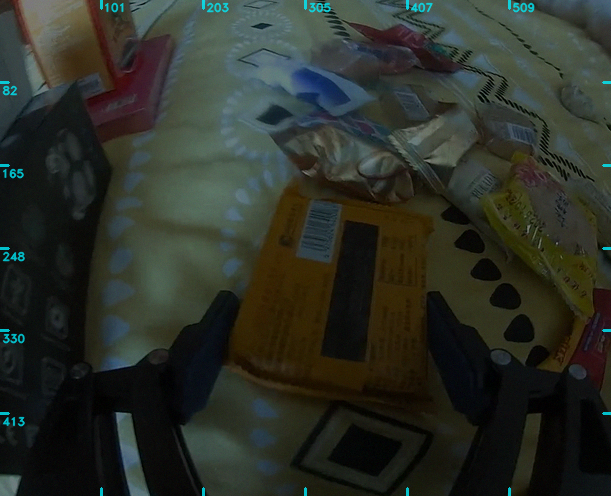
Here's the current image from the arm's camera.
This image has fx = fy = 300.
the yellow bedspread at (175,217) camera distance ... 14 cm.
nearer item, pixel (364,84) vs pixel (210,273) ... Pixel (210,273).
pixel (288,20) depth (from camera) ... 28 cm.
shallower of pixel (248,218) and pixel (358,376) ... Pixel (358,376).
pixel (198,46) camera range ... 24 cm.
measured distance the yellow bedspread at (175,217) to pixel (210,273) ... 4 cm.
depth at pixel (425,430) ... 8 cm.
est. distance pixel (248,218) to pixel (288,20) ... 29 cm.
